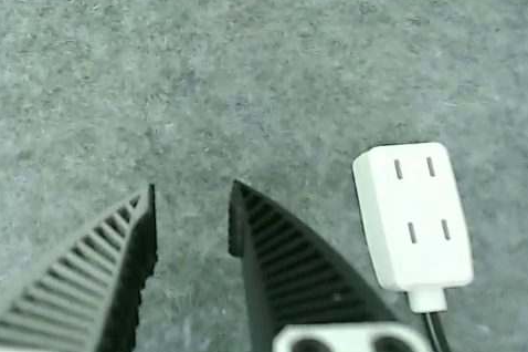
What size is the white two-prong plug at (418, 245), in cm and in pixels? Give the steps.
Actual size ≈ 5.6 cm
Opposite edges: (399, 146), (432, 312)
Size in pixels = √((432 − 399)² + (312 − 146)²) = 169 px
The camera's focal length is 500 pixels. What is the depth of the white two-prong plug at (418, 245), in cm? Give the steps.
Depth = focal length × actual size ÷ size in pixels = 500 × 5.6 ÷ 169 = 16.6 cm
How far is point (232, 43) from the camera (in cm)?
22.0
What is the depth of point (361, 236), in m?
0.186
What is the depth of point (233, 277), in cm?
17.7
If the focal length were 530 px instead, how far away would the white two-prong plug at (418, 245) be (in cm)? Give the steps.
Depth = focal length × actual size ÷ size in pixels = 530 × 5.6 ÷ 169 = 17.6 cm
